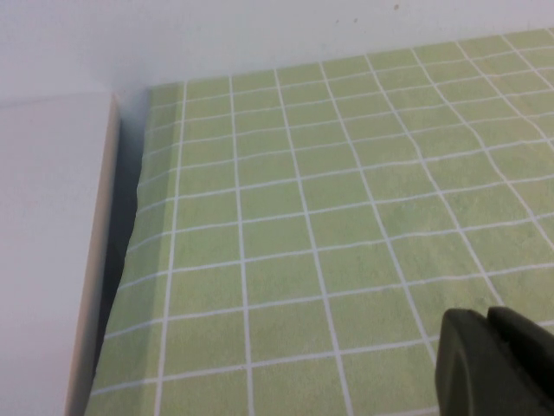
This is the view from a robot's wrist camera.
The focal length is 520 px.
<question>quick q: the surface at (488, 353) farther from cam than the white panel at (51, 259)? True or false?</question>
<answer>False</answer>
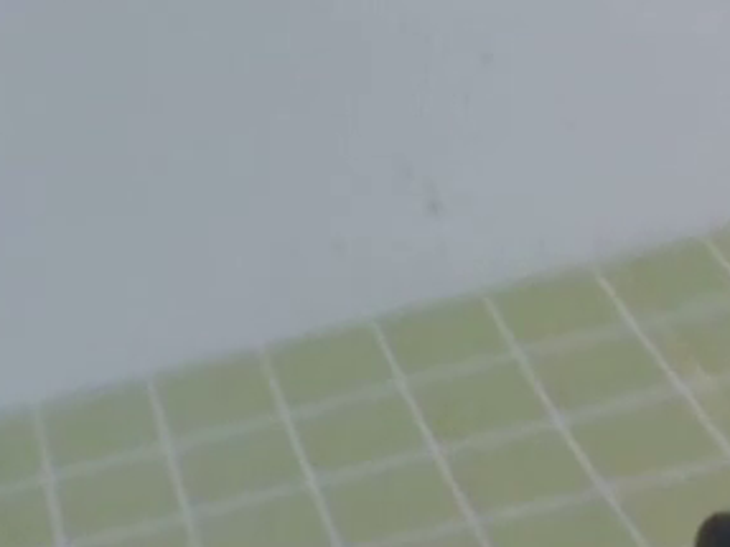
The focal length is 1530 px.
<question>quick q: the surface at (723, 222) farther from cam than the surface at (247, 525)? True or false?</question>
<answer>True</answer>
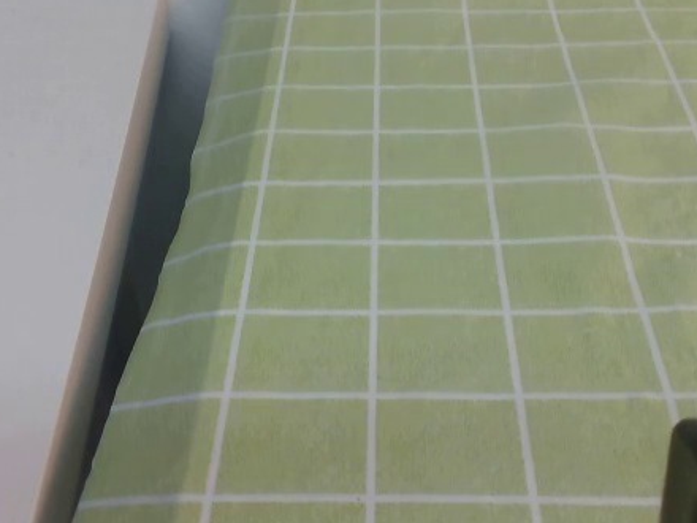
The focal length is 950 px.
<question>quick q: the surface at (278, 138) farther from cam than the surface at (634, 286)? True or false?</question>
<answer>True</answer>
